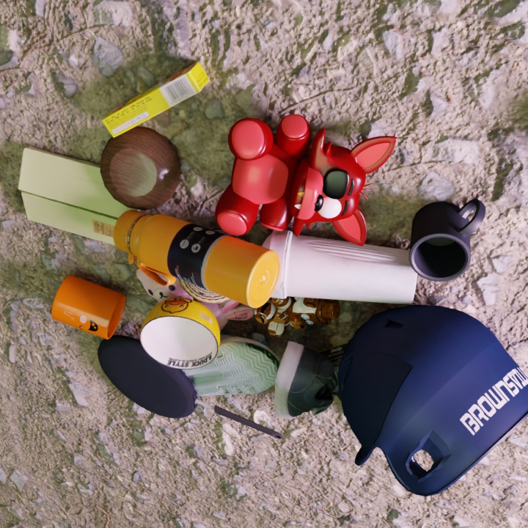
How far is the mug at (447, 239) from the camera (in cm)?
83.4
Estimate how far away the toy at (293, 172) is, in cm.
83.5
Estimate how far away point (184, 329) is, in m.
0.962
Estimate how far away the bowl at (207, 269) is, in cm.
95.4
